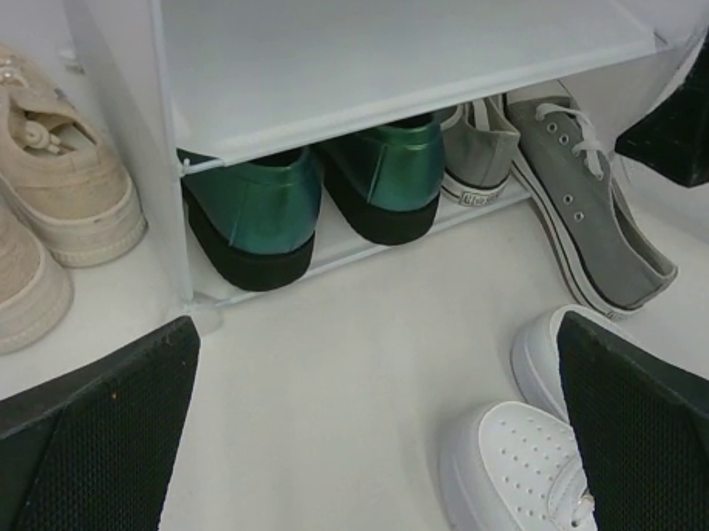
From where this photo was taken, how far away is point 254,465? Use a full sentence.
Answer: Seen from the camera, point 254,465 lies at a depth of 38.7cm.
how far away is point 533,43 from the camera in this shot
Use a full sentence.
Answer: Point 533,43 sits 42.5cm from the camera.
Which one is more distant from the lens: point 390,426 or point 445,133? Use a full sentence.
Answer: Checking point 390,426 against point 445,133, the farther from the camera turns out to be point 445,133.
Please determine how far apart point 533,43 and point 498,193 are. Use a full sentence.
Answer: Point 533,43 and point 498,193 sit about 13.4cm from each other.
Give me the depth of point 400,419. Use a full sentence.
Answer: Measured from the camera, point 400,419 is 41.8cm away.
